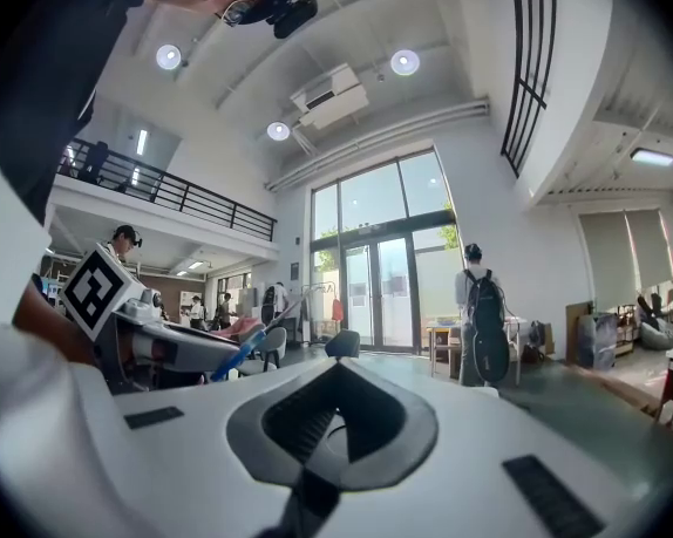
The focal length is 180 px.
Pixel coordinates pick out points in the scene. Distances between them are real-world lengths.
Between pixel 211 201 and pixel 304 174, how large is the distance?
253.8 centimetres

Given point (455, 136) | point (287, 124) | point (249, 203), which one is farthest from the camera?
point (249, 203)

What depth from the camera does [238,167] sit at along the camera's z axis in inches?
169.70

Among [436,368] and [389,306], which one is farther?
[389,306]

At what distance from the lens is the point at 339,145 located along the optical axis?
12.707 ft

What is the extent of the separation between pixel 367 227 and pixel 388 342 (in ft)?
8.339

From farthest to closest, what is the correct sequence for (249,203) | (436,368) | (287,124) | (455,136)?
(249,203) → (287,124) → (455,136) → (436,368)

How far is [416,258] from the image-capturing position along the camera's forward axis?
3.309 metres

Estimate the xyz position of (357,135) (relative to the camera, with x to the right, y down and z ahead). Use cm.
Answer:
(50.7, -344.5, 391.4)

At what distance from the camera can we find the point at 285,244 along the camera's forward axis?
4886mm

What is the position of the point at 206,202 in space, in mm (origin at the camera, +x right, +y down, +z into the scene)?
(-3212, -1657, 3698)

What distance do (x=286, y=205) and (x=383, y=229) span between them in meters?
3.102

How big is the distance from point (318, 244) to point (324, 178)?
6.133 ft

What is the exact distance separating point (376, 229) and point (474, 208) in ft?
6.557

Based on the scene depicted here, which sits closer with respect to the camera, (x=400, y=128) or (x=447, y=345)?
(x=447, y=345)

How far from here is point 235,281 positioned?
19.779 feet

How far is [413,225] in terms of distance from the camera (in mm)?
3391

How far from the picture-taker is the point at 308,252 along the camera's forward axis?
15.277 ft

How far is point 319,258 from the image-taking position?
4.579 m

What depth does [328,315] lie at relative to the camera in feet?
13.466

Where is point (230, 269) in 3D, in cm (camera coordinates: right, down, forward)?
(-393.0, -0.6, 602.4)

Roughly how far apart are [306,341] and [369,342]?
156.1cm
